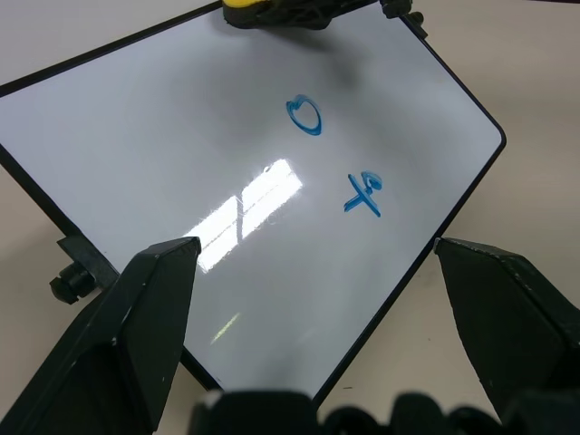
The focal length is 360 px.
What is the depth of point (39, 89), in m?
0.14
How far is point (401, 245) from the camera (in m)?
0.20
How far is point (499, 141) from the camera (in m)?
0.29
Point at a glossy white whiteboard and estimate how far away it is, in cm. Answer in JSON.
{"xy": [164, 140], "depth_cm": 15.8}
